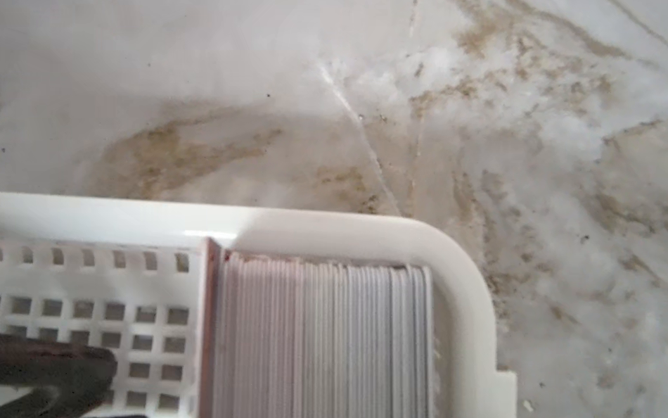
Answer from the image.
does the spot at (140, 109) sit further than 300 mm away from the lens
Return JSON.
=> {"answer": false}
In three-dimensional space, how far apart are the spot at (579, 207) and the spot at (544, 358)? (in mm) Return JSON.
=> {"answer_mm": 42}
At what distance from the camera does the spot at (612, 366) appear? (in mm) Return JSON.
=> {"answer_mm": 131}
